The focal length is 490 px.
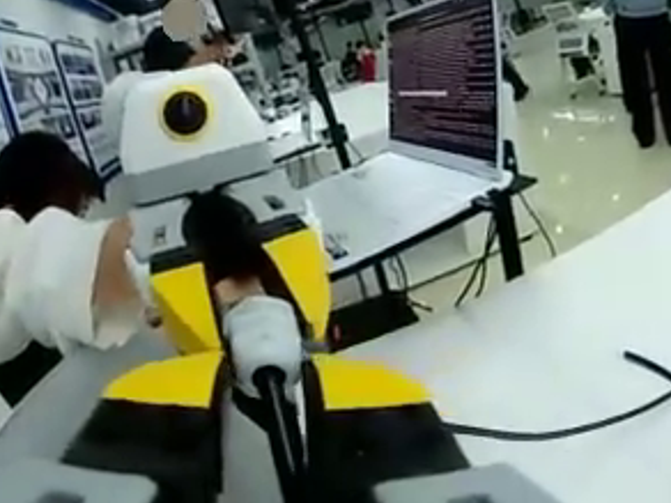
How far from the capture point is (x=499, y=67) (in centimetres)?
52.7

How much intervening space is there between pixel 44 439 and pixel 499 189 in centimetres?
52.9

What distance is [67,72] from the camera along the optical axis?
112.37 inches

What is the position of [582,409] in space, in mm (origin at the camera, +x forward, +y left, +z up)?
(403, -235, -162)

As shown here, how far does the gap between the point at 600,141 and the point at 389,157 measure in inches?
112.09

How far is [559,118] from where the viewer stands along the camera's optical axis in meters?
3.741

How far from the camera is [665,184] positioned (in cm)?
211.9

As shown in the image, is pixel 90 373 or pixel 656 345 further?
pixel 656 345

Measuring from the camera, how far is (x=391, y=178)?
73.5 cm

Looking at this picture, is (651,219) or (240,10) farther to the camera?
(240,10)

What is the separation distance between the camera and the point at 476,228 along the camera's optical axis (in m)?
2.120

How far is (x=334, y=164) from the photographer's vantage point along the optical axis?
5.355ft

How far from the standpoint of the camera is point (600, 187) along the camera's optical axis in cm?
242.0

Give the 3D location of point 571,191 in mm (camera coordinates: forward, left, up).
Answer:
(2518, -1346, 273)

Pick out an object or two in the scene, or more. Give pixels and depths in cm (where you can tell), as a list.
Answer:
- gland (260, 336): 12.9 cm
- cable (281, 430)

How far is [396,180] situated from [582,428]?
0.458m

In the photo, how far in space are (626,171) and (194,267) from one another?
114.46 inches

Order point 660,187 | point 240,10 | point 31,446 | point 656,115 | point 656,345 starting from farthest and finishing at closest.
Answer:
1. point 656,115
2. point 660,187
3. point 240,10
4. point 656,345
5. point 31,446
